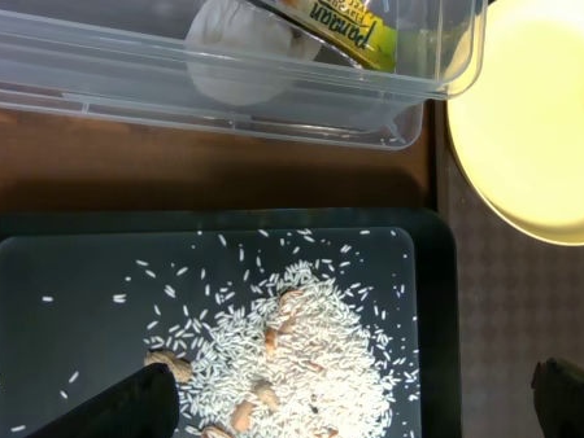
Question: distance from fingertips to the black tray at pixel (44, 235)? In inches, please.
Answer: 9 inches

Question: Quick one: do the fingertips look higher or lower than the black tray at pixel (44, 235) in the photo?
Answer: lower

